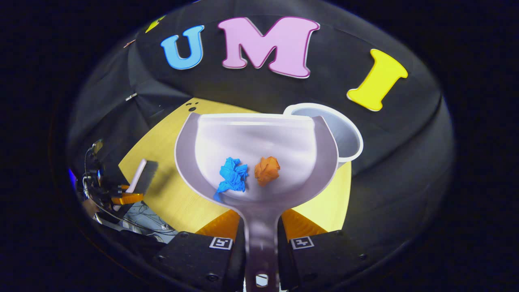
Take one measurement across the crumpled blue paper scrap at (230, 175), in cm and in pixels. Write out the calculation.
Actual size ≈ 3.5 cm
Edge pixels: (219, 174), (246, 177)
Size in pixels = √((246 − 219)² + (177 − 174)²) = 27 px
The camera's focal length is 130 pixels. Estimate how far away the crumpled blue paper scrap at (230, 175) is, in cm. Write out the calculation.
Depth = focal length × actual size ÷ size in pixels = 130 × 3.5 ÷ 27 = 16.9 cm
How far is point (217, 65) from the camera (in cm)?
43.9
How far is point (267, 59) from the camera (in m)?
0.359
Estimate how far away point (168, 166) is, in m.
0.467
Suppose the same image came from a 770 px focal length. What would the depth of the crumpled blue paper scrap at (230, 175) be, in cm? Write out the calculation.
Depth = focal length × actual size ÷ size in pixels = 770 × 3.5 ÷ 27 = 99.8 cm
